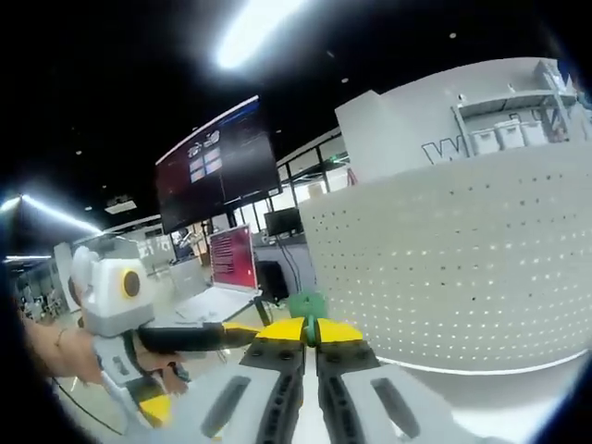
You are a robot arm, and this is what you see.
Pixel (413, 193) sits 0.237 m from the camera.
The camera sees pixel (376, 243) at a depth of 0.300 m.
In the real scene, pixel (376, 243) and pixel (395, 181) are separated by 0.103 m, point to point.
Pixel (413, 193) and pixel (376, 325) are 0.254 m apart.
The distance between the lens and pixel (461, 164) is 0.178 m.
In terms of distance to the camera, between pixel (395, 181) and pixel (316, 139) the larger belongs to pixel (316, 139).
